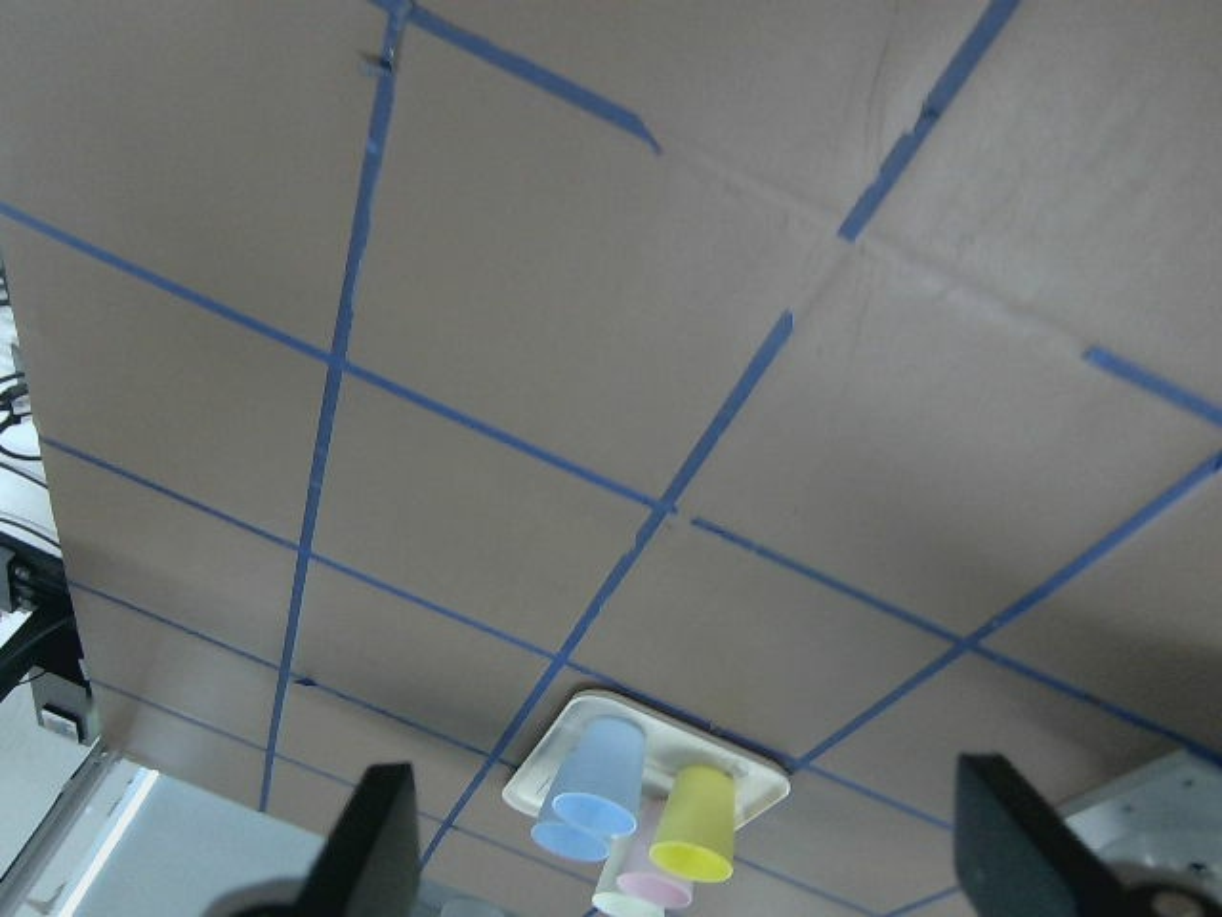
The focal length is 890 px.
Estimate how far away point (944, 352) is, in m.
0.465
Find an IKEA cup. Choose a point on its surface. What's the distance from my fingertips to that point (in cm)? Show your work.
Where the fingertips would meet: at (681, 780), depth ≈ 16.0 cm
IKEA cup: at (694, 841), depth ≈ 76.9 cm
Ahead = object depth - fingertip depth = 76.9 - 16.0 = 60.9 cm
Right of the fingertips ≈ 5.7 cm
Down from the fingertips ≈ 27.2 cm
Distance = √(ahead² + right² + down²) = √(60.9² + 5.7² + 27.2²) = 66.9 cm
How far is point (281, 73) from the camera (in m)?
0.444
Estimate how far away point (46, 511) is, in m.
0.936
